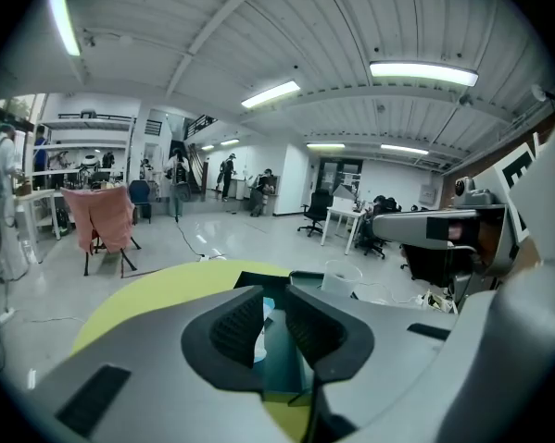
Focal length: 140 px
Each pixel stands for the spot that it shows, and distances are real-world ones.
### Now find how far the spot at (x=208, y=142) is from the spot at (x=297, y=235).
approx 5.5 metres

### distance camera the spot at (x=334, y=249)
The spot at (x=334, y=249) sits about 2.7 metres away.

### Depth-wise, the spot at (x=172, y=199) or the spot at (x=395, y=282): which comes first?
The spot at (x=395, y=282), I think.

### Has the spot at (x=264, y=103) got more than 4 metres of space between it and the camera? (yes/no)
no

### Report the depth value at the spot at (x=297, y=235).
I'd say 3.2 metres.

### Does the gap between the lens and the spot at (x=208, y=142) exceed 10 metres? (yes/no)
no

